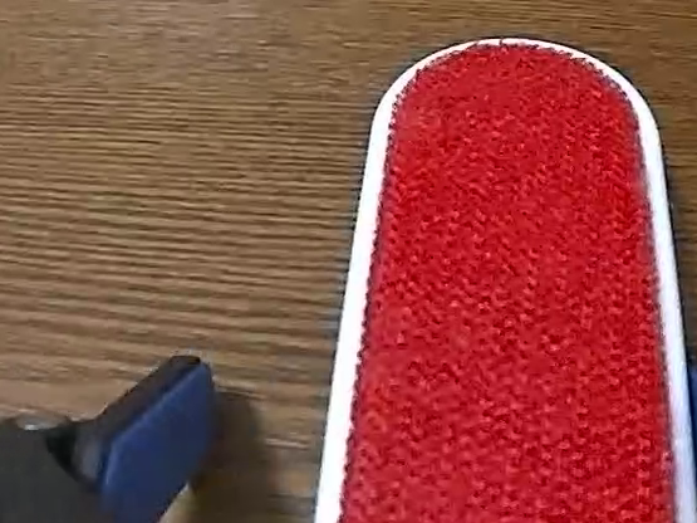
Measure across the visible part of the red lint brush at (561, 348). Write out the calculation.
True span ~ 5.3 cm
Edge pixels: (341, 326), (687, 362)
Apparent span = sqrt((687 - 341)**2 + (362 - 326)**2) = 348 px
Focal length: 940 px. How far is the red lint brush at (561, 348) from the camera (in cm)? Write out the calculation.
Distance from the camera = focal length * true span / apparent span = 940 * 5.3 / 348 = 14.3 cm
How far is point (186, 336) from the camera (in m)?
0.172
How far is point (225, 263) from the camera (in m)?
0.184
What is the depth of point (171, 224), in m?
0.192
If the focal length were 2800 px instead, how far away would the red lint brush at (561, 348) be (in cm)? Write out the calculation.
Distance from the camera = focal length * true span / apparent span = 2800 * 5.3 / 348 = 42.6 cm
